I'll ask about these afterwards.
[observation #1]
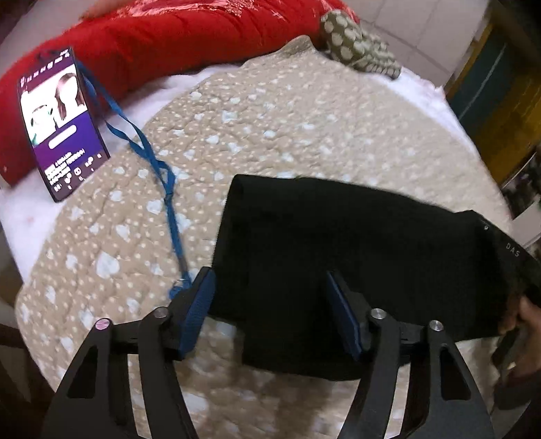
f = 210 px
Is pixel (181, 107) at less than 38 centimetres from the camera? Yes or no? Yes
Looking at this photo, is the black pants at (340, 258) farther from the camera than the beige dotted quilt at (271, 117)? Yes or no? No
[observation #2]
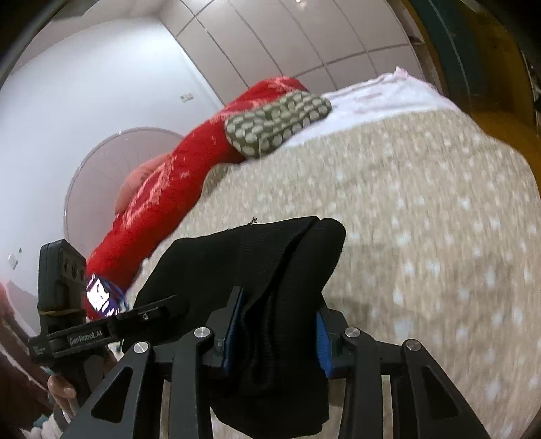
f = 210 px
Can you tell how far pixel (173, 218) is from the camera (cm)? 59.9
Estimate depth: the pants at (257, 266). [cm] 12.0
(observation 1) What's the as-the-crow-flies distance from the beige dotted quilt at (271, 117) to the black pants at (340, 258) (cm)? 17.7
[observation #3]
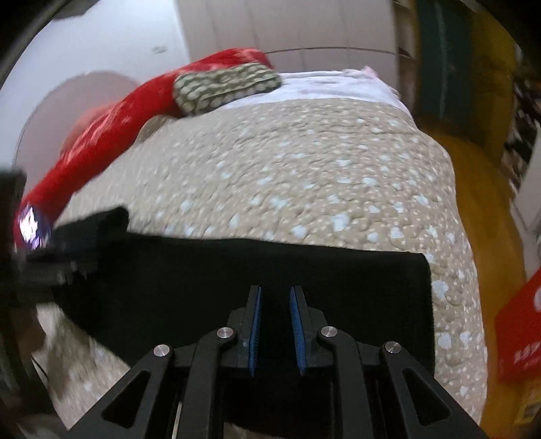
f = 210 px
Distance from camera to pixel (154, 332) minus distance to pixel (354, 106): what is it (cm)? -23.4
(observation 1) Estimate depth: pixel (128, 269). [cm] 11.2
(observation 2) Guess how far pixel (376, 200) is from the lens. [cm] 24.8
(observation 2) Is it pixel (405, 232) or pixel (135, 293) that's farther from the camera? pixel (135, 293)
